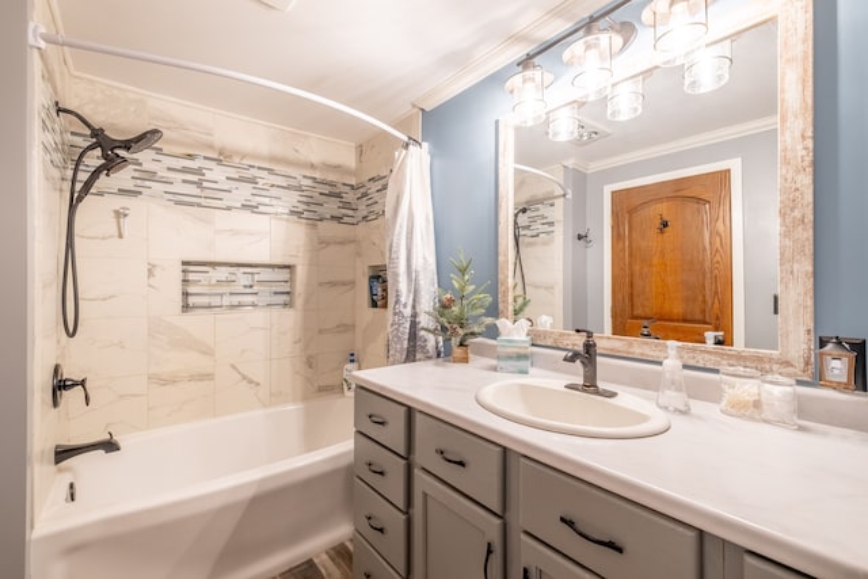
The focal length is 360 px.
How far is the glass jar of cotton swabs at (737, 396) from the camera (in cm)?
91.2
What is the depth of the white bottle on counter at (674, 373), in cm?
96.2
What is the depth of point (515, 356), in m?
1.380
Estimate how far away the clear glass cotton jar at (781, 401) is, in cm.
84.6
